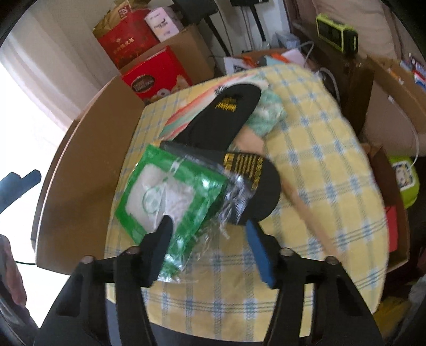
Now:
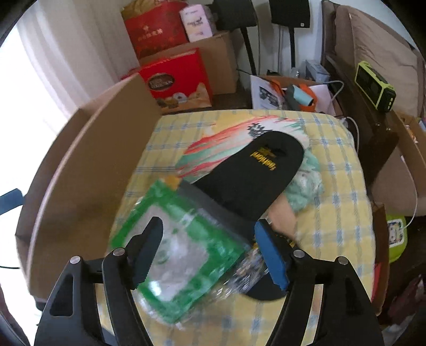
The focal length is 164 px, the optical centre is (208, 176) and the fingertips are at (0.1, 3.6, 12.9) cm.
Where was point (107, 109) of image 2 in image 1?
[95, 105]
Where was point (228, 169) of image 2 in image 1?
[198, 121]
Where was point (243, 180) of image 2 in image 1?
[211, 125]
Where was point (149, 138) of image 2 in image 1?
[136, 126]
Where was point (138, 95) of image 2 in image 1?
[120, 92]
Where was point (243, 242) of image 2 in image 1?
[222, 169]
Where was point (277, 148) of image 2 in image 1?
[234, 94]
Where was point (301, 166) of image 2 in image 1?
[260, 101]
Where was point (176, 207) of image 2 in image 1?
[165, 161]
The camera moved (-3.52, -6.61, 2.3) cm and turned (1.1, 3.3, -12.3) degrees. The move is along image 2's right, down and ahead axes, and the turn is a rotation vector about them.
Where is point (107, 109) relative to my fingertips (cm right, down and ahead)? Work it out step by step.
In image 1: (95, 105)
Lens distortion: too large to triangulate
Depth ≈ 19.1 cm
Right of the camera ≈ -14.8 cm
Down from the camera ≈ -9.8 cm
Offset = (right, down, depth) - fingertips = (-14.8, -9.8, 19.1) - (0.1, 3.6, 12.9) = (-14.9, -13.4, 6.2) cm
If I closed now, would that point be between the fingertips? no
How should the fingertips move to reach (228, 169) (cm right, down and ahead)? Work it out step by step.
In image 1: (198, 121)
Lens distortion: small
With the camera's turn undone = (198, 121) rotated by (-1.1, -3.3, 12.3) degrees = (200, 122)
Parallax in y = 122 - 169 = -47 px
Pixels from centre = 122 - 176 = -54 px
Depth = (focal length · move down - pixels from centre · move ahead) / parallax = (164 · (-6.61) - (-54) · 2.3) / (-47) = (-1084.04 - (-124.2)) / (-47) = -959.84 / (-47) = 20.4 cm
Right of the camera = (x - centre x) · depth / focal length = (228 - 208) · 20.4 / 164 = 2.5 cm
Down from the camera = (y - centre y) · depth / focal length = (169 - 176) · 20.4 / 164 = -0.9 cm
Offset = (right, down, depth) - fingertips = (2.5, -0.9, 20.4) - (0.1, 3.6, 12.9) = (2.4, -4.5, 7.5) cm
If I closed now, would that point be between the fingertips? no
